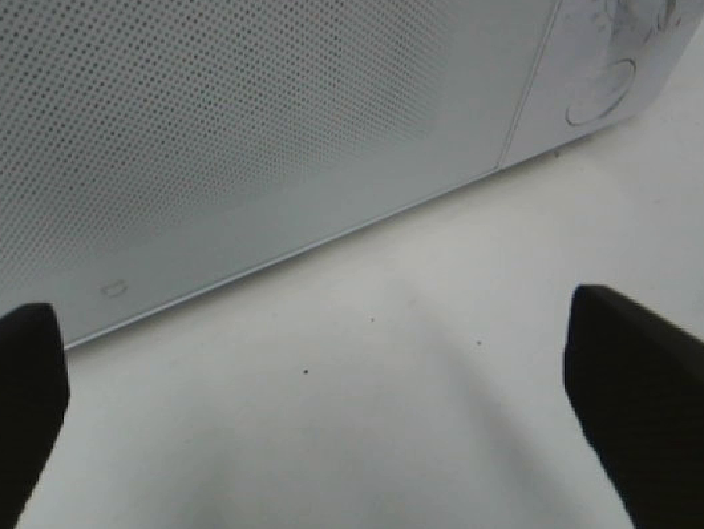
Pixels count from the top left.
[request] gripper axis vs the microwave @ [158, 100]: inside 32 millimeters? Yes or no?
[reply] no
[request] sideways offset the round button @ [595, 99] vs gripper
Report lengths in mm. No need to be exact.
[reply] From here, 126 millimeters right.
[request] What forward distance along the tool axis separates the fingertips from the microwave @ [158, 100] (mm)? No need to be exact.
[reply] I'd say 85 millimeters.
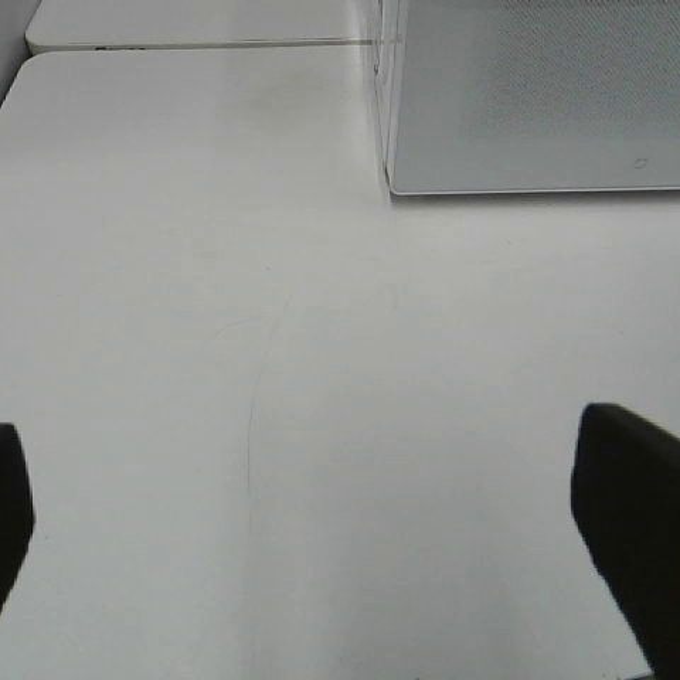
[request] sideways offset the microwave @ [506, 95] vs gripper
Report lengths in mm. No need to be exact.
[reply] From here, 141 millimeters right.
[request] What forward distance along the tool axis separates the fingertips from the microwave @ [506, 95] (mm)? No need to be exact.
[reply] I'd say 386 millimeters.
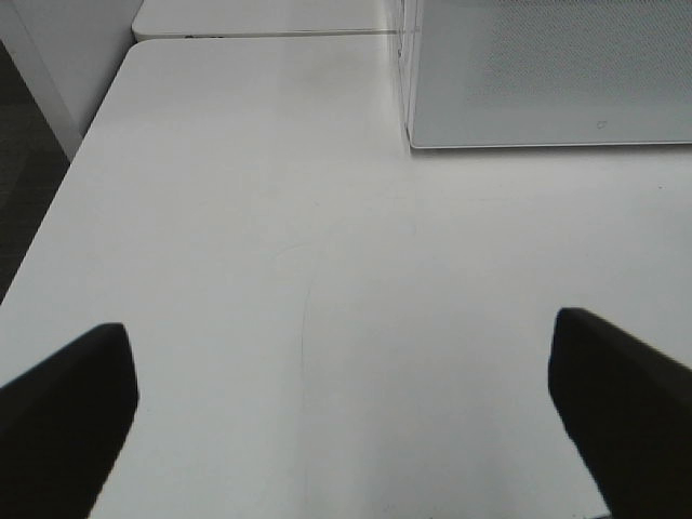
[request] sideways offset the microwave @ [498, 72] vs gripper
Report lengths in mm. No need to be exact.
[reply] From here, 141 millimeters right.
[request] What forward distance along the tool axis separates the fingertips from the microwave @ [498, 72] (mm)? No need to be exact.
[reply] I'd say 386 millimeters.
